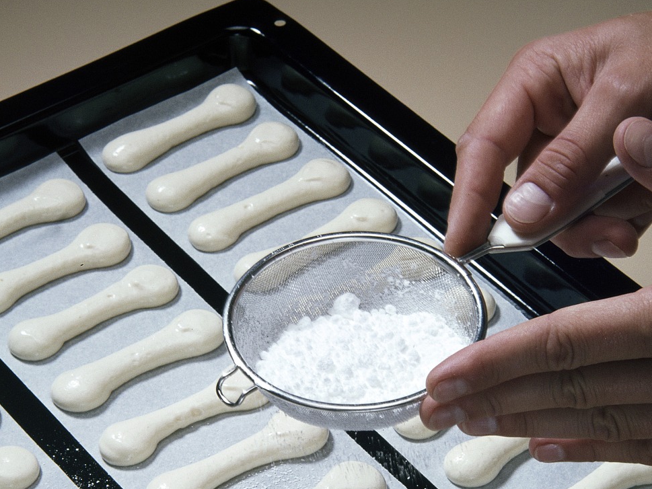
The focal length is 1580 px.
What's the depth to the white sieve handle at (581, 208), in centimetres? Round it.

Roughly 56 cm

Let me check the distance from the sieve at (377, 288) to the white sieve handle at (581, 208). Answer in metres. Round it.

Roughly 0.08 m

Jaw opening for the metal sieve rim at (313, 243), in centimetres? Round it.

Roughly 9 cm

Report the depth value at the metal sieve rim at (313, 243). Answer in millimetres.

Roughly 595 mm

